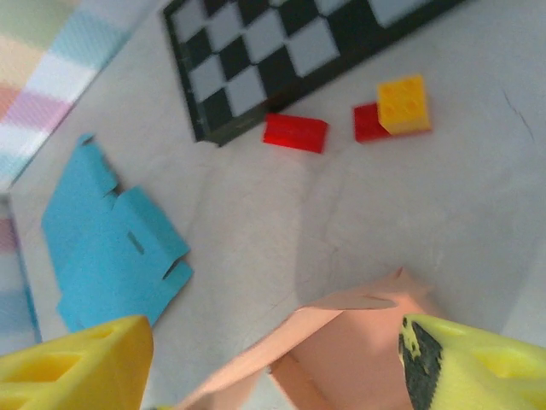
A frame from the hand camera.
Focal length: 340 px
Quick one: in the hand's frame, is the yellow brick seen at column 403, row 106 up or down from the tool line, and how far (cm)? up by 3.0cm
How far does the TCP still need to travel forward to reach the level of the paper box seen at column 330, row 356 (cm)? approx. 16.2cm
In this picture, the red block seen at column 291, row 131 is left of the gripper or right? right
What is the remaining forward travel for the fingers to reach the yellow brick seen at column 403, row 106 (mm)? approx. 185mm
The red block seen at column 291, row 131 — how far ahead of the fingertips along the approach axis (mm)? approx. 268mm
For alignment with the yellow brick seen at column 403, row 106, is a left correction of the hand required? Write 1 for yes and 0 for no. 0
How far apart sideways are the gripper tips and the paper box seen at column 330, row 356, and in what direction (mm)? right by 58mm
